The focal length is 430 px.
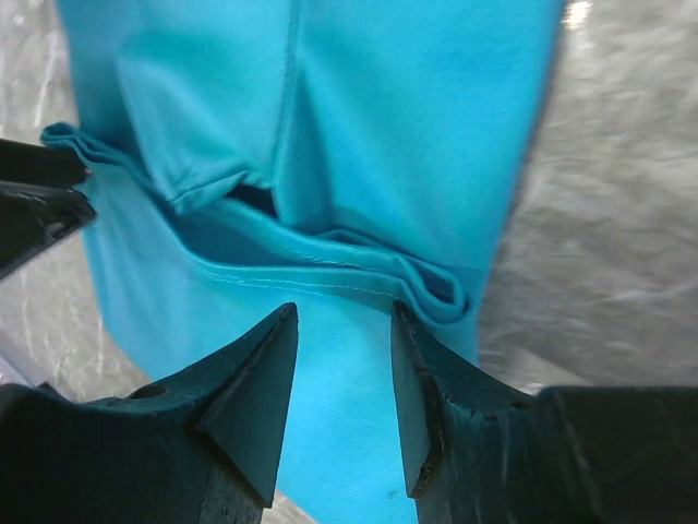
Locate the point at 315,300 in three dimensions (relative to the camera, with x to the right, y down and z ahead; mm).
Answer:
(-16, 16, 168)

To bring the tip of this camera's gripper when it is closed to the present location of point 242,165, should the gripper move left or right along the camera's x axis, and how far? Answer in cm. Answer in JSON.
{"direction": "left", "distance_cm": 3.5}

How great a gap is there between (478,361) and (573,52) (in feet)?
0.34

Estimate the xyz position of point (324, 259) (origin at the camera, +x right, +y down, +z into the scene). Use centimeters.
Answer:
(-1.2, 0.0, 15.6)

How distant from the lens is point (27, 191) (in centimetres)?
15.7

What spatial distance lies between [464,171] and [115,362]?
37.6 centimetres

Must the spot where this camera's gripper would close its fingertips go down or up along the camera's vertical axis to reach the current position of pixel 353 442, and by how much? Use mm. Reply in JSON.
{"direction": "down", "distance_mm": 61}

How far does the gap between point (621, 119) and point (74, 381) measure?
57.1cm

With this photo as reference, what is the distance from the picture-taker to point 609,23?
99 mm

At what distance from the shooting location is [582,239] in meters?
0.12

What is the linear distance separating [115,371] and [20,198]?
0.939ft

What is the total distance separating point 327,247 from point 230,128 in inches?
2.04

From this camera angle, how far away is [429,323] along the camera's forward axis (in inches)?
5.59

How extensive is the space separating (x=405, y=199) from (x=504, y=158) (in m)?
0.03

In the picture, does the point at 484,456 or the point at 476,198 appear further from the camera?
the point at 476,198

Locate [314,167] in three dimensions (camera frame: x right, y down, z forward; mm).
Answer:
(-15, -31, 145)

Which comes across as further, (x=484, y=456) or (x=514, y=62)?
(x=514, y=62)

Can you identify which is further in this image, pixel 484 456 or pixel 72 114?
pixel 72 114

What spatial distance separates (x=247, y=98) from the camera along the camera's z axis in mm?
139

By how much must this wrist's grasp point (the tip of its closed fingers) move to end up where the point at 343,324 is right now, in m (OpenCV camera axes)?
(0.000, 0.007, 0.017)

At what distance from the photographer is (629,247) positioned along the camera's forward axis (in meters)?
0.12

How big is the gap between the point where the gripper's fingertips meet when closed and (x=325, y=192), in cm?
4.3

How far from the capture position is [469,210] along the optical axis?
5.13 inches

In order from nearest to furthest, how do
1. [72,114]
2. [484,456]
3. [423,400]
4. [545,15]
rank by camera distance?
[484,456], [423,400], [545,15], [72,114]

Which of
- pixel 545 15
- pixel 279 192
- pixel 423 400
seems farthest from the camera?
pixel 279 192

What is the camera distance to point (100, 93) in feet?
0.67

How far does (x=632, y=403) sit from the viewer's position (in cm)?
3.3
